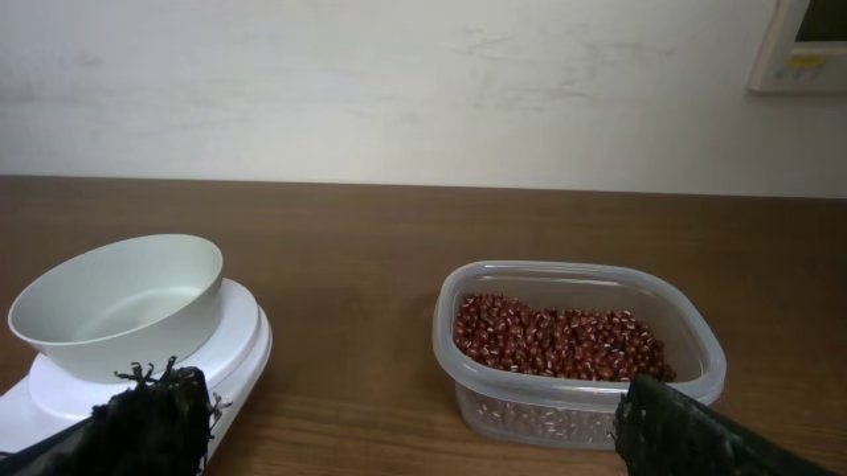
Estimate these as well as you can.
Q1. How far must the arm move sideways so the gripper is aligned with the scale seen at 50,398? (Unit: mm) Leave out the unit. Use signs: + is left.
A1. 229

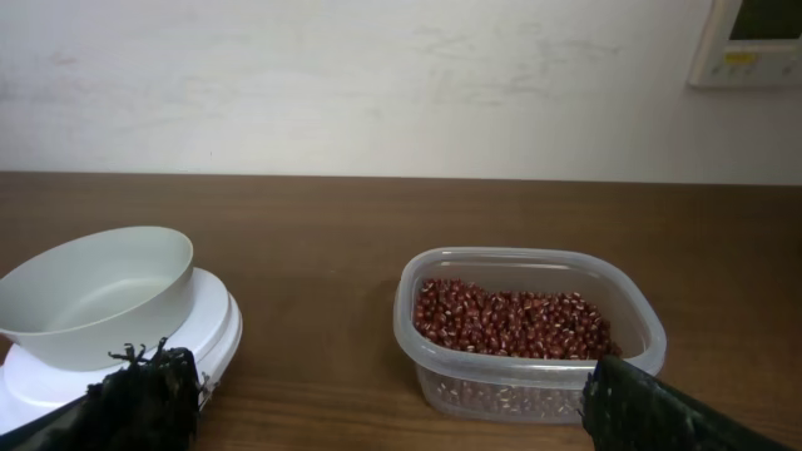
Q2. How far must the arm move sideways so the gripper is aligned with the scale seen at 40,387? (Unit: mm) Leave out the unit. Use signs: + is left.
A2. 226

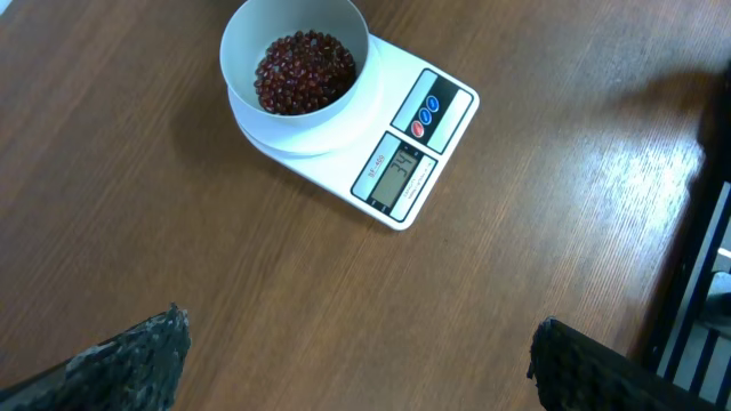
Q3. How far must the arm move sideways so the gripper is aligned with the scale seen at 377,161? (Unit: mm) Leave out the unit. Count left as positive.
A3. -11

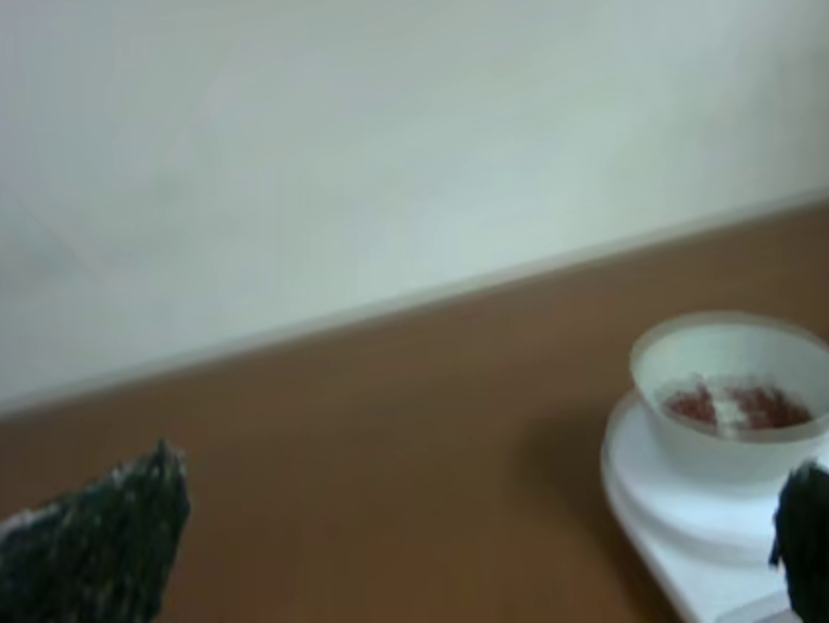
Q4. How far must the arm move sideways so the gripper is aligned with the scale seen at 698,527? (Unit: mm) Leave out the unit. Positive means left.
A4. -110

